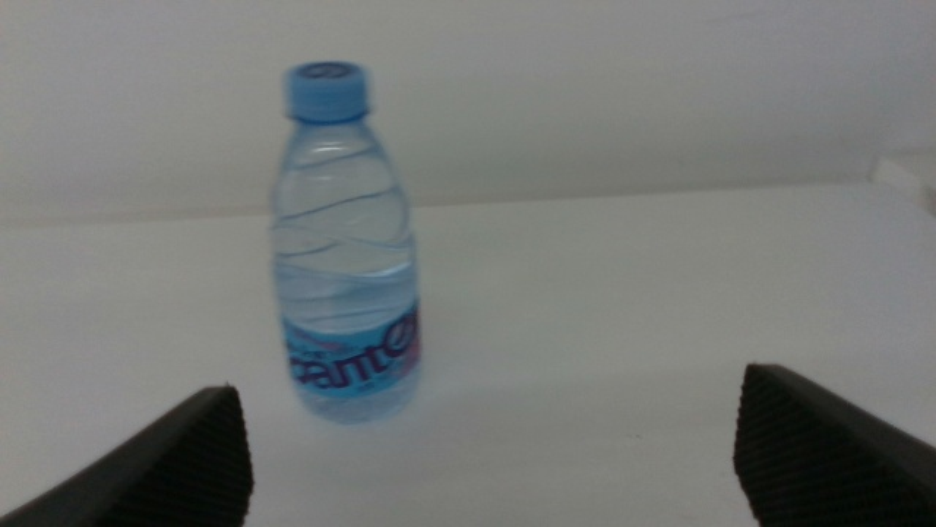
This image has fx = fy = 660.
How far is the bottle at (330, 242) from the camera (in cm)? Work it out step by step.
Actual size ≈ 5.8 cm
Opposite edges: (272, 247), (412, 236)
Apparent size = √((412 - 272)² + (247 - 236)²) = 140 px
Distance = focal length × actual size / apparent size = 660 × 5.8 / 140 = 27.3 cm
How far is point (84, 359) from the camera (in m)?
0.366
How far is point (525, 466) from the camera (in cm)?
30.2
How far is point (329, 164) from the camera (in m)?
0.249
